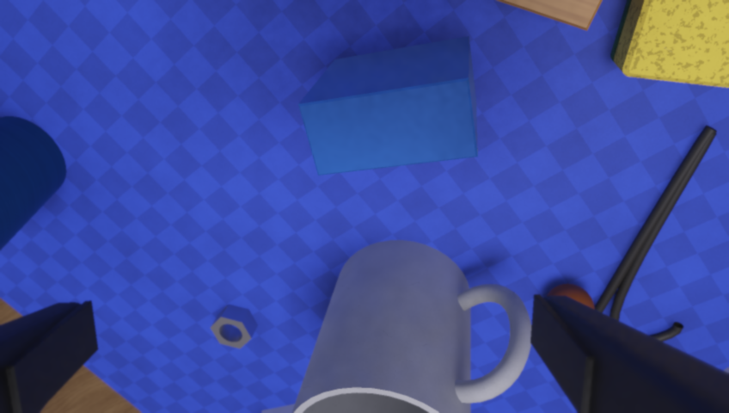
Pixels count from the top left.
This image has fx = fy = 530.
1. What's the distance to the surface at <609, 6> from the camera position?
234mm
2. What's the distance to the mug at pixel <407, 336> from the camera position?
248mm
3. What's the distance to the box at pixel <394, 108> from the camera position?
203mm
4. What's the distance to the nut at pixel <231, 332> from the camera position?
372mm
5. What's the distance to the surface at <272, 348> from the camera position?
382mm
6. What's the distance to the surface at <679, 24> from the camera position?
210mm
